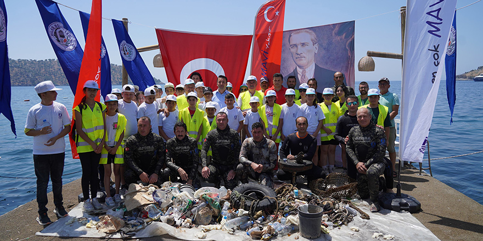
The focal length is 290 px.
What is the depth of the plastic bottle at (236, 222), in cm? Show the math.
Opposite edges: (224, 226), (249, 217)
Physical size ≈ 40.3 cm
Size in the image = √((249 − 224)² + (226 − 217)²) = 27 px
Distance = focal length × physical size / size in the image = 290 × 40.3 / 27 = 432.9 cm
